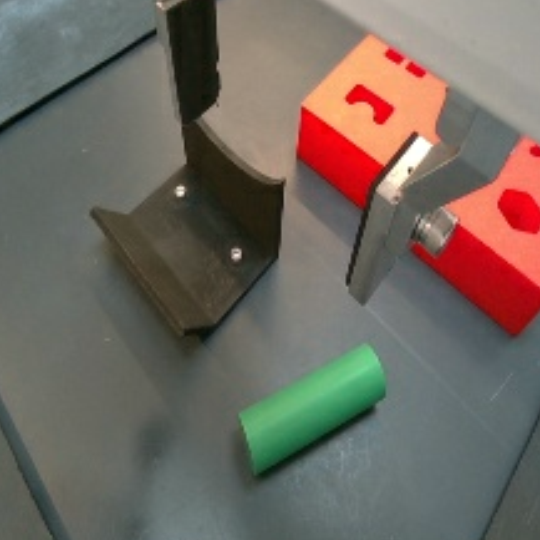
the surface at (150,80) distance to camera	438 mm.
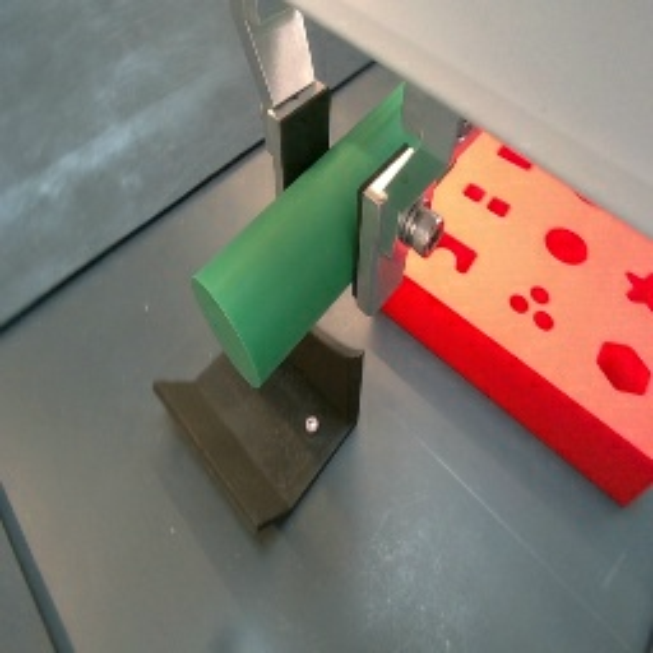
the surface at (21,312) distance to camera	379 mm.
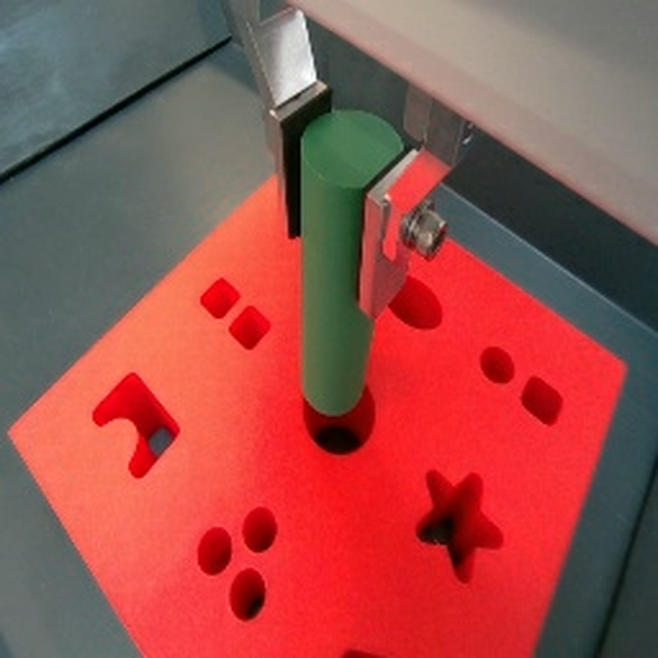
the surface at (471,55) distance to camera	68 mm.
